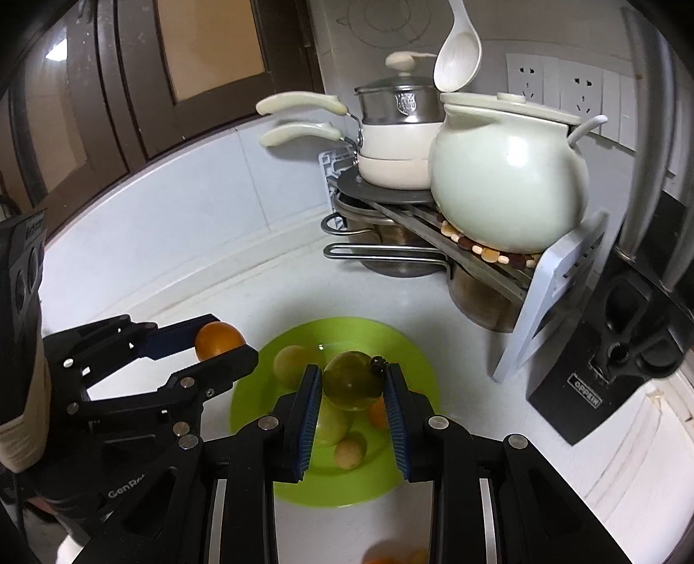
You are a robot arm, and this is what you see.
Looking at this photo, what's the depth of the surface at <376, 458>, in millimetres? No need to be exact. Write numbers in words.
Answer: Two hundred three millimetres
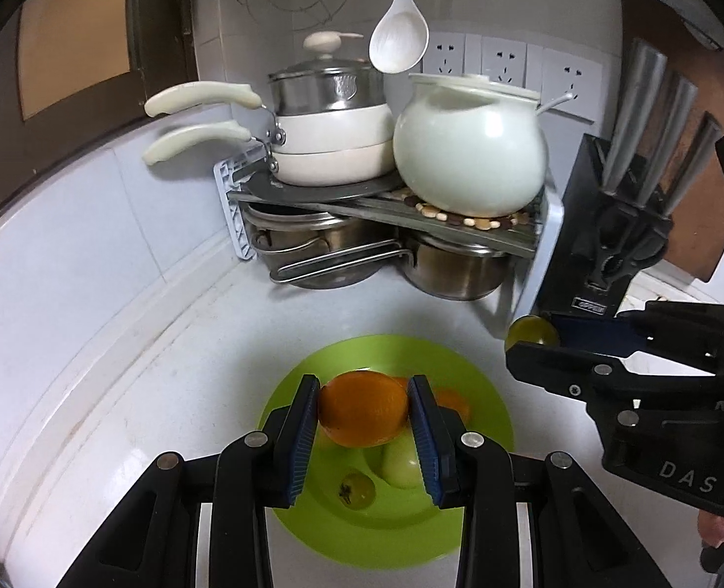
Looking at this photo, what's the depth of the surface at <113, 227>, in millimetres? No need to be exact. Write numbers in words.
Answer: Two hundred fifty-seven millimetres
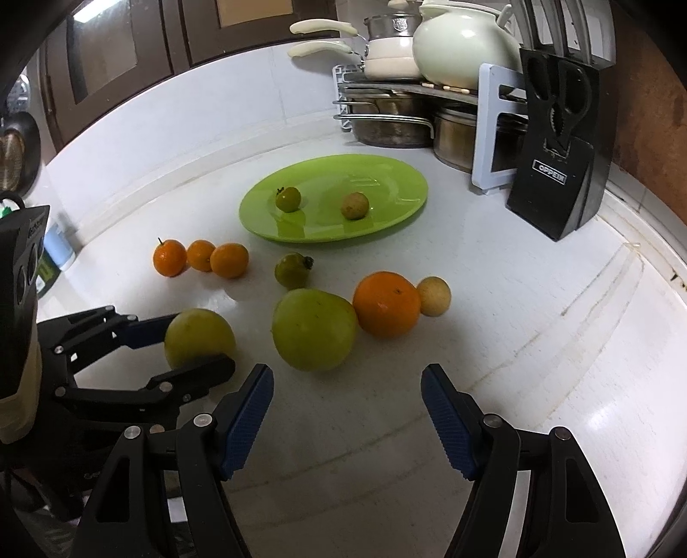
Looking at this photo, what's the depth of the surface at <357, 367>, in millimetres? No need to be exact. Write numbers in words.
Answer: One hundred fifty-eight millimetres
